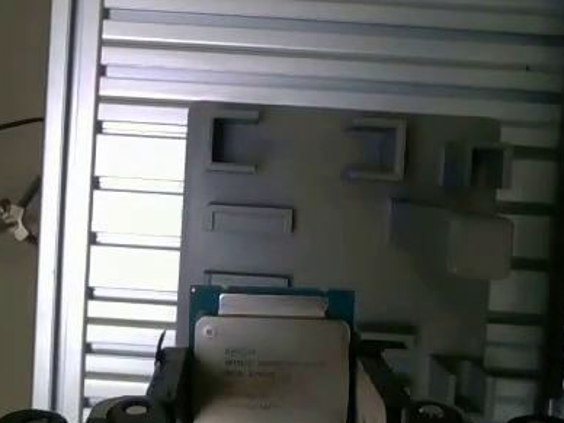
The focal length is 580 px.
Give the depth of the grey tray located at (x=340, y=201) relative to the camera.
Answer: 40.5 cm
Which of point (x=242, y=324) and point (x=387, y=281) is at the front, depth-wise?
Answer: Point (x=242, y=324)
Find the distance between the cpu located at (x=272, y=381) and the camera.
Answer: 15.8 cm
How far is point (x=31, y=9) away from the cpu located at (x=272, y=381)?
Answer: 123.3 cm
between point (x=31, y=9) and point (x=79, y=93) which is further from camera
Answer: Point (x=31, y=9)
